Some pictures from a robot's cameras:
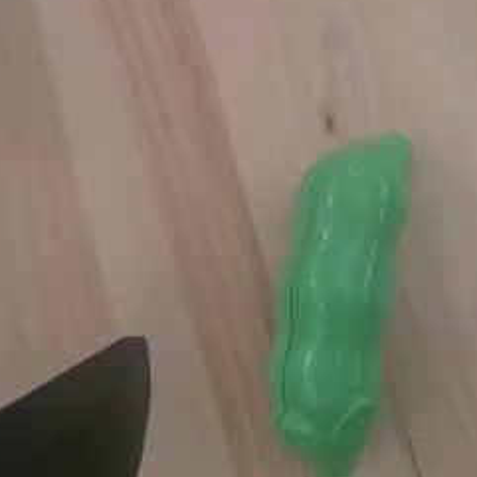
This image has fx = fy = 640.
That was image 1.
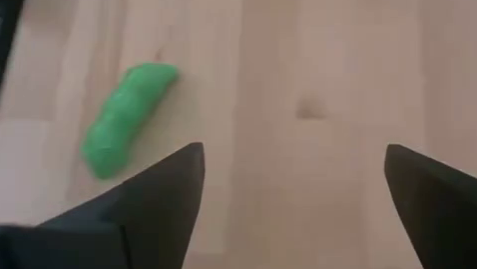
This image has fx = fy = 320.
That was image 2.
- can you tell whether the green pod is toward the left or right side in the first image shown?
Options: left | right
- right
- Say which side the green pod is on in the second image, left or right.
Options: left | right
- left
